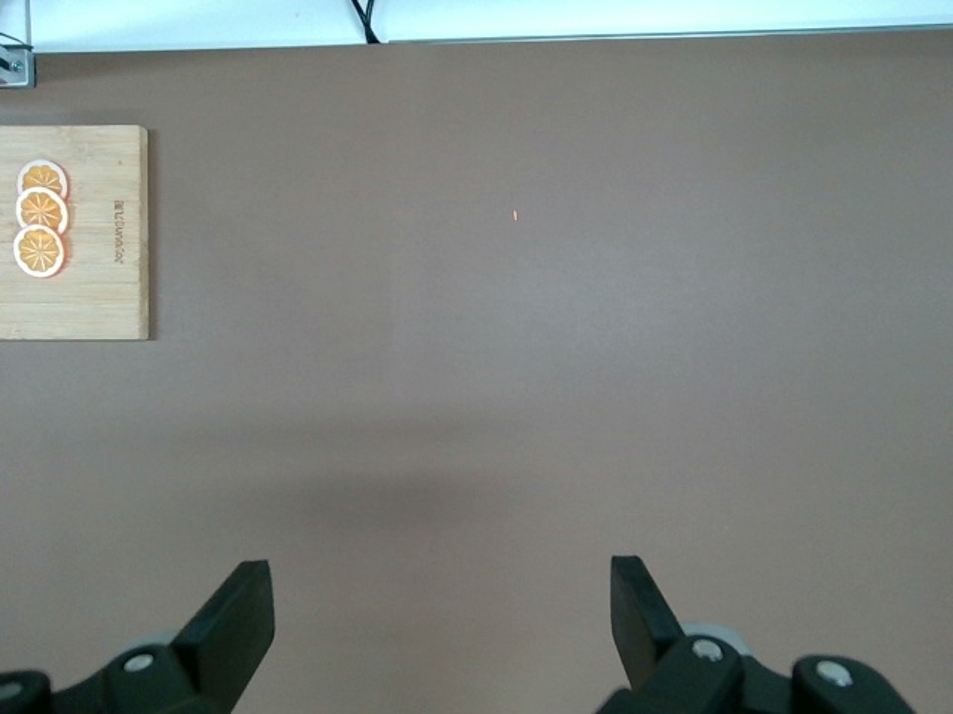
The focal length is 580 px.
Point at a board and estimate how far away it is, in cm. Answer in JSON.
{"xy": [97, 296], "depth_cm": 63.7}
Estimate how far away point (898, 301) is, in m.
0.616
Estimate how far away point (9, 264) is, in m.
0.637
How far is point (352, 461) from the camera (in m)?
0.640
